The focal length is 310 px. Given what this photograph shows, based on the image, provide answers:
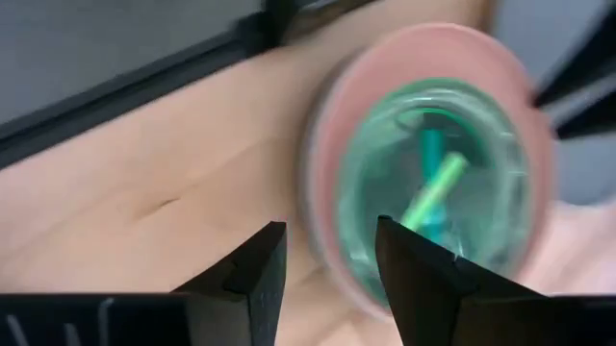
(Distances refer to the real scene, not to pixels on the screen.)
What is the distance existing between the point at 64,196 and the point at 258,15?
6.01 inches

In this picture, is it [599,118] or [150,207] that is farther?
[599,118]

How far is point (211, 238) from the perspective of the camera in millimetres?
194

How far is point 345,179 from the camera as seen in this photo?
8.21 inches

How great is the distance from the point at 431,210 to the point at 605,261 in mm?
316

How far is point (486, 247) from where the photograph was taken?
0.763 feet

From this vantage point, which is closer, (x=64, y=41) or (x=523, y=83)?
(x=64, y=41)

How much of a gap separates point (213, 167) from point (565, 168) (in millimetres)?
349

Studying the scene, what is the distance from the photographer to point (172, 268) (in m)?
0.19

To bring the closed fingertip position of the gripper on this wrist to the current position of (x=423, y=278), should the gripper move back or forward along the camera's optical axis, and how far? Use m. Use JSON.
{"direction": "back", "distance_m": 0.035}

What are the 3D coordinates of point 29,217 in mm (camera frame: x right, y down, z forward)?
(-142, 22, 160)

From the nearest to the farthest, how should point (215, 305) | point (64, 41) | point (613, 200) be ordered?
point (215, 305)
point (64, 41)
point (613, 200)

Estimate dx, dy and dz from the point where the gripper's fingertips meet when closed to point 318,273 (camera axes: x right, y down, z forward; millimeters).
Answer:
(-2, 52, 115)

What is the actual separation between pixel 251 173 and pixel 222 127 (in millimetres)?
34

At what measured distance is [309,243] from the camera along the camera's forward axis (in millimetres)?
220

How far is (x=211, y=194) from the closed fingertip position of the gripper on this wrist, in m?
0.11

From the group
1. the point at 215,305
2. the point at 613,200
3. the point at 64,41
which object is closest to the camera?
the point at 215,305

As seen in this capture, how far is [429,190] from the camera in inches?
8.60

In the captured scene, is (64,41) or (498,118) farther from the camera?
(498,118)

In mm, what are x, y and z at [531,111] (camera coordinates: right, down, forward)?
(165, -47, 226)

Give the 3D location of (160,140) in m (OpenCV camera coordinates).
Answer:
(-0.085, -0.020, 0.181)

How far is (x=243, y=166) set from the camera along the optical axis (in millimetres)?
200

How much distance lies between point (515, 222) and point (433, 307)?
0.21 metres

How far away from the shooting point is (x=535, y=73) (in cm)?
29.5

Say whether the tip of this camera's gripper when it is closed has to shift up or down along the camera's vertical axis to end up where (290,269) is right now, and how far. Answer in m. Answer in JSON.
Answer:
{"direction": "down", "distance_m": 0.046}

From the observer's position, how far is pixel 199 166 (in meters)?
0.19
